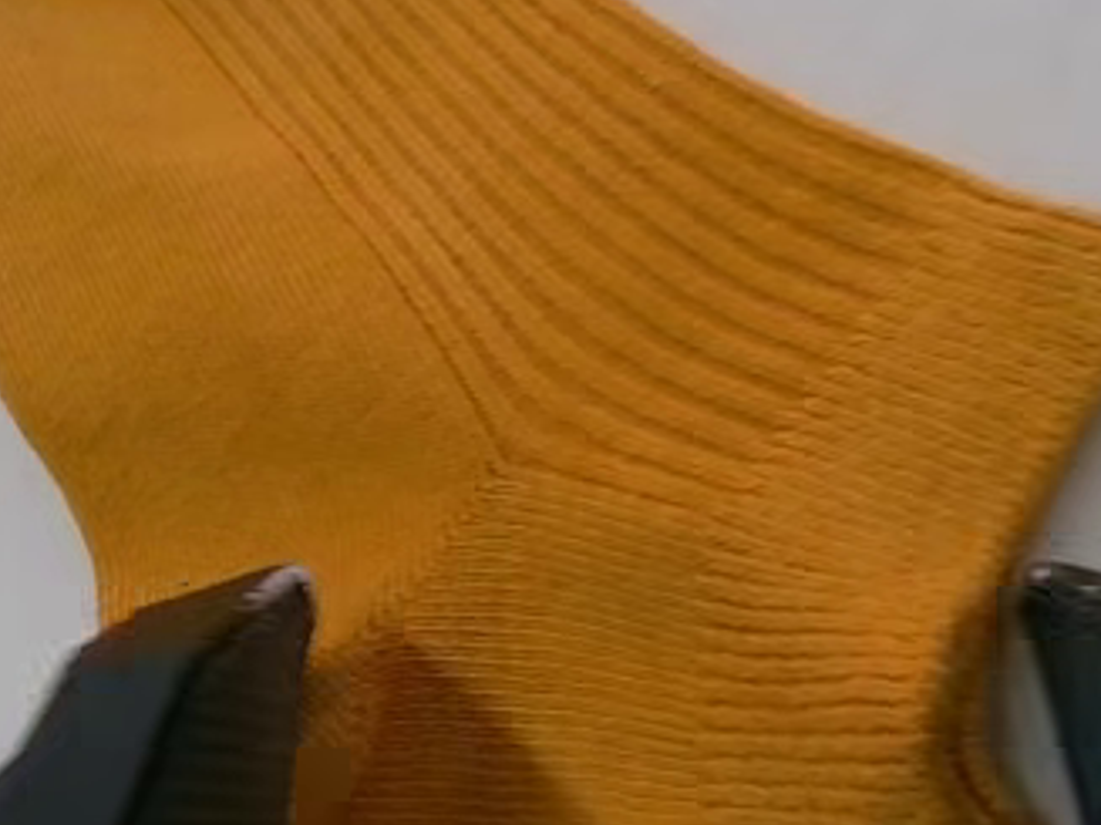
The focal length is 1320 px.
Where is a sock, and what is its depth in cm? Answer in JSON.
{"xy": [651, 402], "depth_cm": 11.3}
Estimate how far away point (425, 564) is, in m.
0.112
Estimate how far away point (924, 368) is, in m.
0.106
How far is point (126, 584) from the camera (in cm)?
12.7
